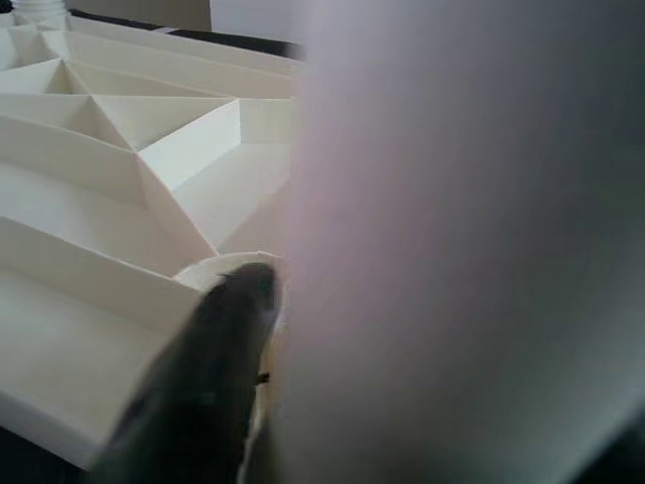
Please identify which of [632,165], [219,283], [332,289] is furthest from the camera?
[219,283]

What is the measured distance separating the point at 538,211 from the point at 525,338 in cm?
1.6

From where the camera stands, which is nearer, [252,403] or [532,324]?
[532,324]

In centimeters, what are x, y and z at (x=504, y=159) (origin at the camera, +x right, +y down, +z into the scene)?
(1.9, -0.8, 4.4)

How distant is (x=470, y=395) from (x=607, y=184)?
30mm

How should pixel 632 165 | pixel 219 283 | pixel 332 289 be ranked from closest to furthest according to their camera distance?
pixel 632 165, pixel 332 289, pixel 219 283

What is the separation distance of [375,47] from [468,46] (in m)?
0.037

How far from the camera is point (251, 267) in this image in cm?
10.2

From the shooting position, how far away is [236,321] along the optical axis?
0.076 metres

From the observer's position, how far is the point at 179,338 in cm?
7.3

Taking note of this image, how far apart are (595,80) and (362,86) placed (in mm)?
48

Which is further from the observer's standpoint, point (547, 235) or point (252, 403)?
point (252, 403)

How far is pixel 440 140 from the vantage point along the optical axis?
1.85 inches

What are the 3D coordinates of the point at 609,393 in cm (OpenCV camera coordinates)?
(5.0, 2.7, 7.1)

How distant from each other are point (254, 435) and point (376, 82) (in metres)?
0.067

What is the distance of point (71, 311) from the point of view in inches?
4.72

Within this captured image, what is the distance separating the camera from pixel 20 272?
0.422 ft

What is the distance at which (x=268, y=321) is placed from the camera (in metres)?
0.079

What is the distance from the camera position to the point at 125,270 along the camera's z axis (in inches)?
4.40

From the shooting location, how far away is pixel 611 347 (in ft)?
0.171

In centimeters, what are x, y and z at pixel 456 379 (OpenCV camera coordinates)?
(1.7, 1.8, 5.2)

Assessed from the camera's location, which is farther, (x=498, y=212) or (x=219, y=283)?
(x=219, y=283)
